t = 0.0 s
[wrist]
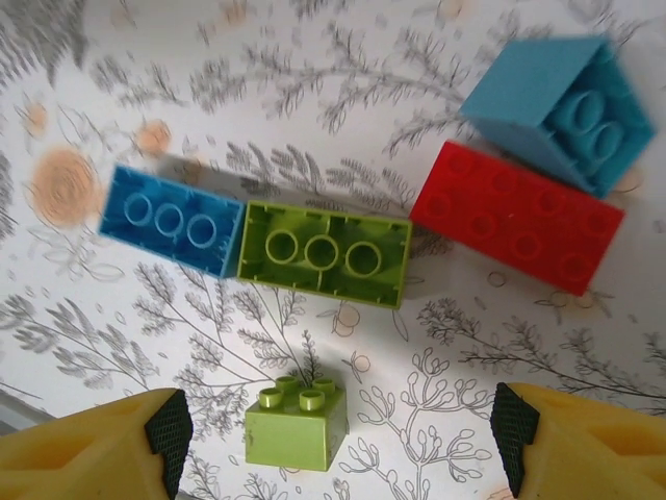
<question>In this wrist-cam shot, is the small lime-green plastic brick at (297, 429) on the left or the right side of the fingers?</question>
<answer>left</answer>
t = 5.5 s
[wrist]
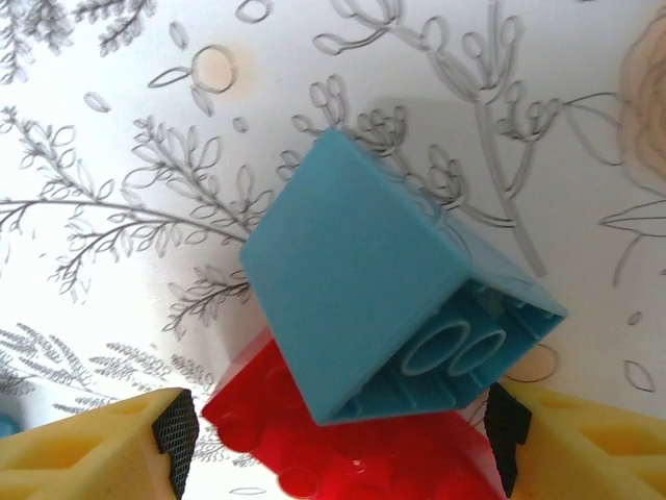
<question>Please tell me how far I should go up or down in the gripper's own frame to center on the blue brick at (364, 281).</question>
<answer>up: 1.6 inches</answer>
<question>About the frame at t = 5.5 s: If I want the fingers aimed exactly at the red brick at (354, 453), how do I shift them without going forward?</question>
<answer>right: 0.1 inches, down: 0.0 inches</answer>
